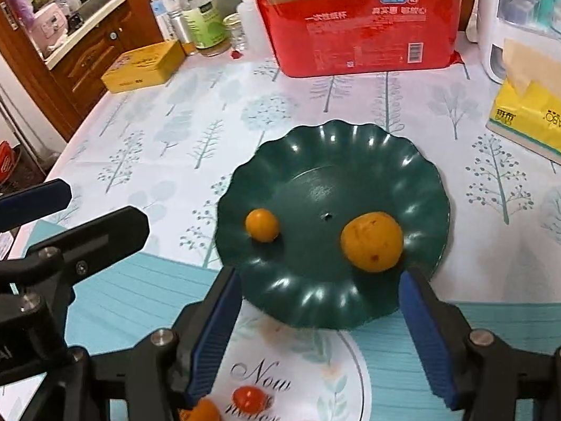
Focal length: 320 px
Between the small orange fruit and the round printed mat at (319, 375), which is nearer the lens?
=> round printed mat
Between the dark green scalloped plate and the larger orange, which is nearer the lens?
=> larger orange
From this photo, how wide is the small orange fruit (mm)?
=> 37
